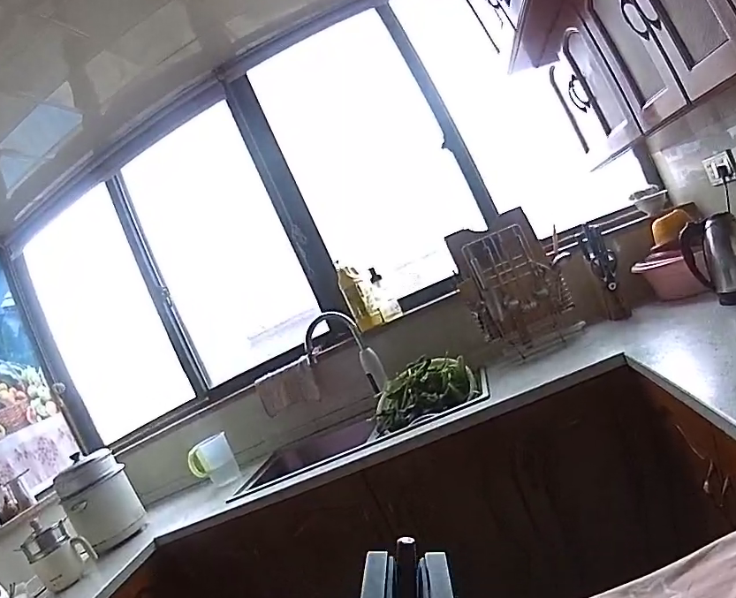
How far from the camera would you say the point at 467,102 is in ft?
6.495

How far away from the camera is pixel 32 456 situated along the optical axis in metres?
1.917

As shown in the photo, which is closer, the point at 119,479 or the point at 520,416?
the point at 520,416

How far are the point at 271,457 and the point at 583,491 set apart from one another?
1.065 meters

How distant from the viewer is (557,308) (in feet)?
5.145

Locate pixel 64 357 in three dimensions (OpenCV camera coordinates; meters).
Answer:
(-1.460, 0.204, 2.323)

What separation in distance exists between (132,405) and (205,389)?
1.365 feet

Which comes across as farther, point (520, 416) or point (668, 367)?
point (520, 416)

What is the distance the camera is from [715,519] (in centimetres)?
80.3

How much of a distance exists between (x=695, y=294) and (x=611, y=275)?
261 millimetres

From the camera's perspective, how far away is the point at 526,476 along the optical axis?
1.240m

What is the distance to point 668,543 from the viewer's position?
3.811 feet

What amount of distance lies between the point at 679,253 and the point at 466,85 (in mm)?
1035

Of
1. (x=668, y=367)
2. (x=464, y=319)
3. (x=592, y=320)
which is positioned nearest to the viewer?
(x=668, y=367)

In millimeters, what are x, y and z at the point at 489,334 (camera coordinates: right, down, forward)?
(362, 100, 1595)

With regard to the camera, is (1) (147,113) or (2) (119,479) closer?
(2) (119,479)

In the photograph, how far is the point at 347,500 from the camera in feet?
4.335

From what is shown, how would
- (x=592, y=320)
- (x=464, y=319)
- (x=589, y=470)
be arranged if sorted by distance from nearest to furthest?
1. (x=589, y=470)
2. (x=592, y=320)
3. (x=464, y=319)

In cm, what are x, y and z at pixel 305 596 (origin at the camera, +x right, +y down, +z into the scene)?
(-18.8, 82.6, 136.2)

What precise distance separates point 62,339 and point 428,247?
1747mm

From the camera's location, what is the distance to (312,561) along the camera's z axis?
1350 millimetres

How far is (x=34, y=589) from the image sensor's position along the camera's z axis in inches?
50.03

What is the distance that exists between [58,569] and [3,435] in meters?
0.822
